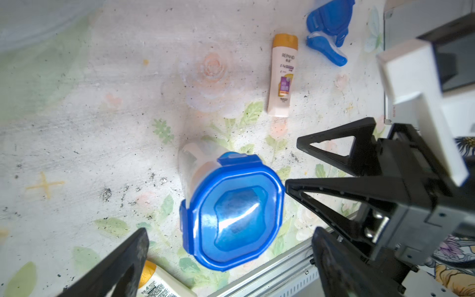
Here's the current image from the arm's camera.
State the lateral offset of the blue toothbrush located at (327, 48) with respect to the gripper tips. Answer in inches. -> Right by 6.9 inches
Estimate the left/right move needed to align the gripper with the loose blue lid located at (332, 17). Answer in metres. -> Right by 0.182 metres
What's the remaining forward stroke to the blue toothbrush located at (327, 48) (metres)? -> About 0.283 metres
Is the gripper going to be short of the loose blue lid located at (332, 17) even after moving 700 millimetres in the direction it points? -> No
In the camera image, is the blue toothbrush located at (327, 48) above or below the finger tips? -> Above
